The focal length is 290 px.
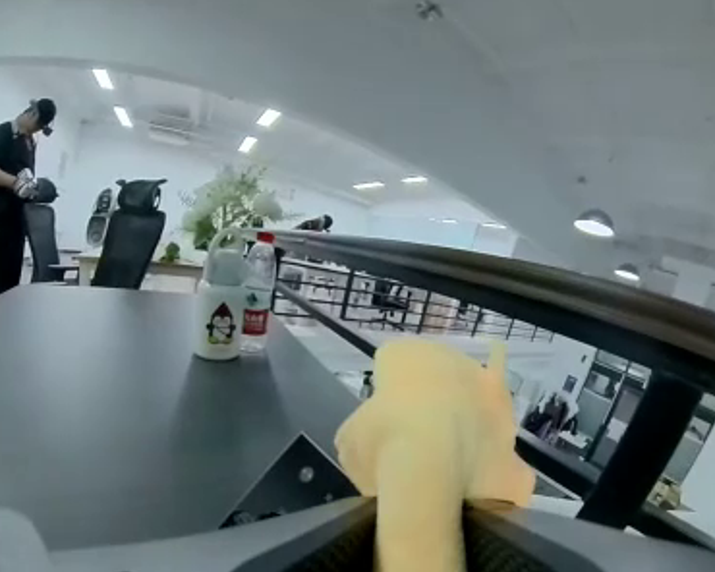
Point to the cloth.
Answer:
(426, 443)

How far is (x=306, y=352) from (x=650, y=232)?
6072 millimetres

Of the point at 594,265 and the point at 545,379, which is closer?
the point at 594,265

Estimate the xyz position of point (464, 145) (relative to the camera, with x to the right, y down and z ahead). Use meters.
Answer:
(1.203, -1.731, 3.279)

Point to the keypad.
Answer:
(292, 480)

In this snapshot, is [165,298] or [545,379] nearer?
[165,298]

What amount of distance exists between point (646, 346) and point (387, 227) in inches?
291.78

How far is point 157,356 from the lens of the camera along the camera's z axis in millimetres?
467

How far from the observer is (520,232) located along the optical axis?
4298 mm

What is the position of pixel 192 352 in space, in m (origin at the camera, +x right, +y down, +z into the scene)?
(-0.308, 0.110, 0.511)

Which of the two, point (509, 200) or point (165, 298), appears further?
point (509, 200)

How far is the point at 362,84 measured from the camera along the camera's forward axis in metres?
2.686

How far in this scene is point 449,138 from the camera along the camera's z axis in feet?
10.467

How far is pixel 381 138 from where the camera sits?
3012 millimetres

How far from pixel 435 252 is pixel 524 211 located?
14.734 ft

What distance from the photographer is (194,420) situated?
1.050 ft

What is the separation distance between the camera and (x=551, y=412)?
585.9 centimetres

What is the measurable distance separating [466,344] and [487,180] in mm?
2474

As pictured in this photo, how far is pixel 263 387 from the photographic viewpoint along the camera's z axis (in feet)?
1.429
